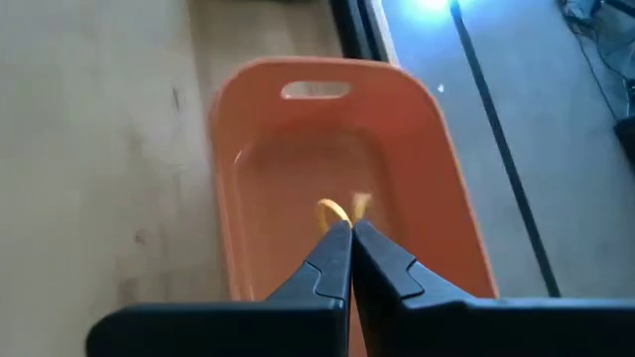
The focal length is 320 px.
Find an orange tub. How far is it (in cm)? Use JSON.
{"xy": [308, 149], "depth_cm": 17.8}
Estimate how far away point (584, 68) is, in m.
2.06
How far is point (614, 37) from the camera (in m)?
2.26
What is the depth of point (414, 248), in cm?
17.2
